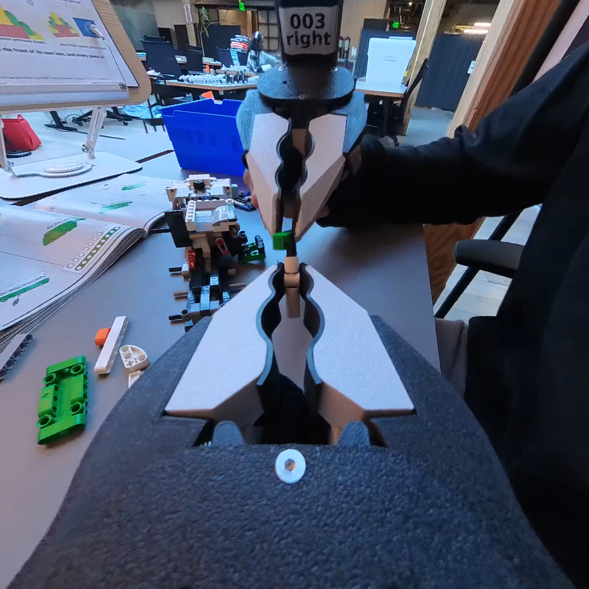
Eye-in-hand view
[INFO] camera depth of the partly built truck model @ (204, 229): 0.25 m.
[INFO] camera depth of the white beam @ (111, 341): 0.20 m.
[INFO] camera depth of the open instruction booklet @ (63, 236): 0.29 m.
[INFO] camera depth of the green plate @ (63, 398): 0.17 m.
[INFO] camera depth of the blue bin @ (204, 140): 0.47 m.
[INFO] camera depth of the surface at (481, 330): 0.35 m.
